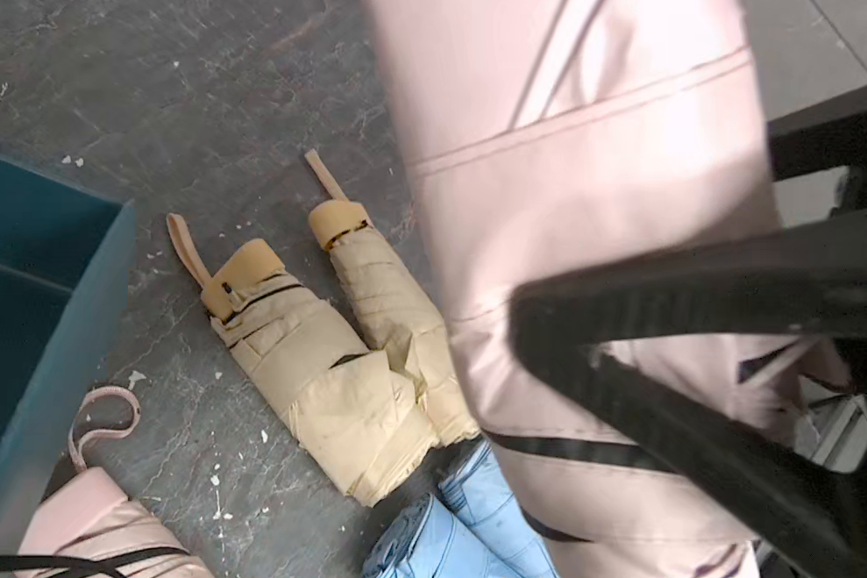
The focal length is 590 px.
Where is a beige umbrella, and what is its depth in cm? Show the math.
Pixel: (401, 319)
Opposite edges: (357, 318), (414, 277)
Span in pixels = sqrt((414 - 357)^2 + (318 - 277)^2) = 70 px
True span ≈ 4.8 cm
Distance = focal length * true span / span in pixels = 590 * 4.8 / 70 = 40.5 cm
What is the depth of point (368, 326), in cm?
37.6
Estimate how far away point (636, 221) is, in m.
0.094
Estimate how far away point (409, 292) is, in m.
0.392
